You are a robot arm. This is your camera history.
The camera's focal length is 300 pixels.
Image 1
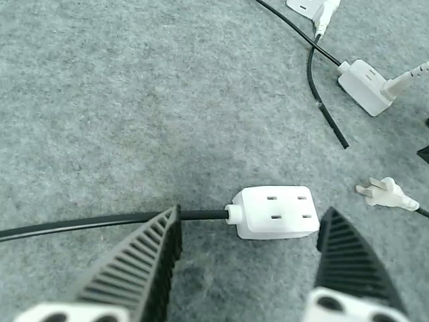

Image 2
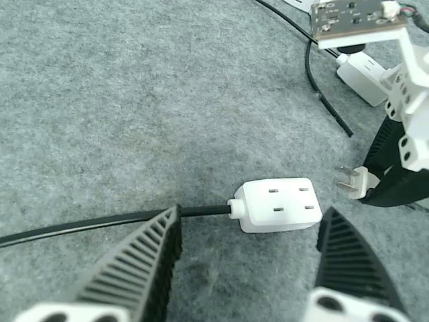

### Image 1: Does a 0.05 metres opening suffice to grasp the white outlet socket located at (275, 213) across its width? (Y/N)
Y

